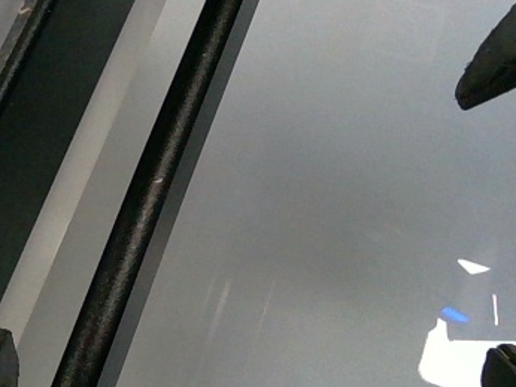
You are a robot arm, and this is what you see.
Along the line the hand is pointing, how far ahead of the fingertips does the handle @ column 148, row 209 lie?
7 mm.
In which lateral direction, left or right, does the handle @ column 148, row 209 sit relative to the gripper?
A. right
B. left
B. left
